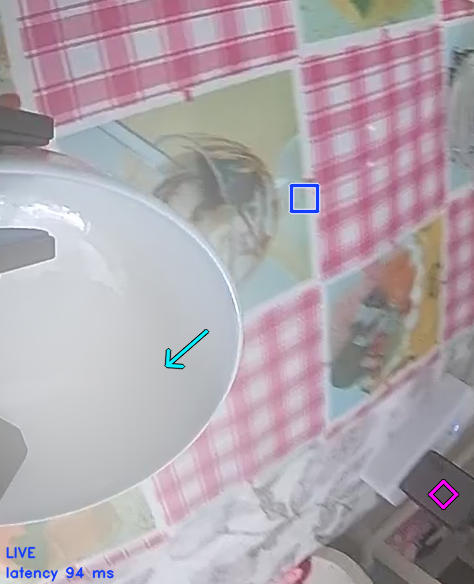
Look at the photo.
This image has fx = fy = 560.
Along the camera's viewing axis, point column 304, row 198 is 28 centimetres out.
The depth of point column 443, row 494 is 41 centimetres.
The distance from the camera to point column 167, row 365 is 16 centimetres.
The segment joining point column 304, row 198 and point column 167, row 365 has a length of 15 centimetres.
